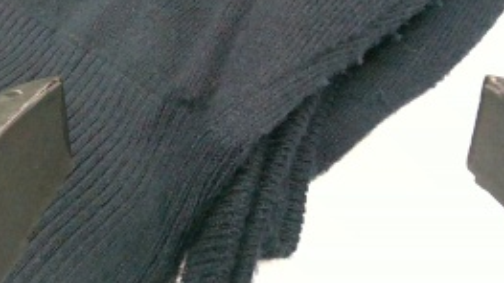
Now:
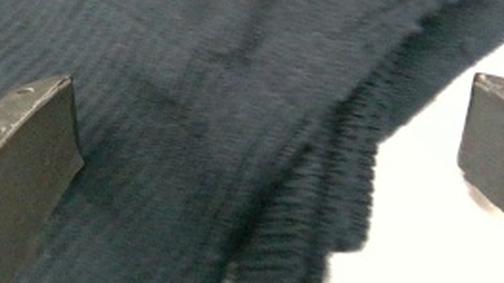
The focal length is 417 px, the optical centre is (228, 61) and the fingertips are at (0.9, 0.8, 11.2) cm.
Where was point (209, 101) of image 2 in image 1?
[174, 136]
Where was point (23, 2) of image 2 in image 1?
[35, 57]
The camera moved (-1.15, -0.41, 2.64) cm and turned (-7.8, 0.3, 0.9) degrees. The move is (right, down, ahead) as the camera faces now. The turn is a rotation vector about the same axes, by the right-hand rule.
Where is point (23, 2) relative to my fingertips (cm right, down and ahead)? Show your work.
In image 1: (35, 57)
Lens distortion: small
With the camera's turn undone = (35, 57) rotated by (7.8, -0.3, -0.9) degrees = (30, 3)
Disparity in x = 30 - 23 = 7 px, too small to triangulate
Depth by eye ≈ 13.7 cm
Right of the camera = (x - centre x) * depth / focal length = (23 - 228) * 13.7 / 417 = -6.7 cm
Down from the camera = (y - centre y) * depth / focal length = (2 - 61) * 13.7 / 417 = -1.9 cm
Offset = (right, down, depth) - fingertips = (-6.7, -1.9, 13.7) - (0.9, 0.8, 11.2) = (-7.6, -2.7, 2.5) cm
Would closing now pinch that exact spot? no
